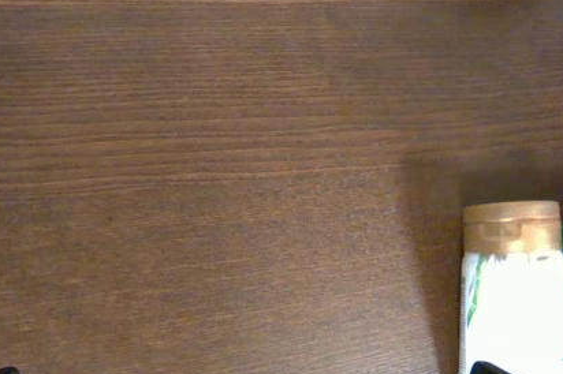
The estimated width of the gold cap at x=513, y=225 is twenty-seven millimetres.
Seen from the camera, the gold cap at x=513, y=225 lies at a depth of two hundred thirty-six millimetres.
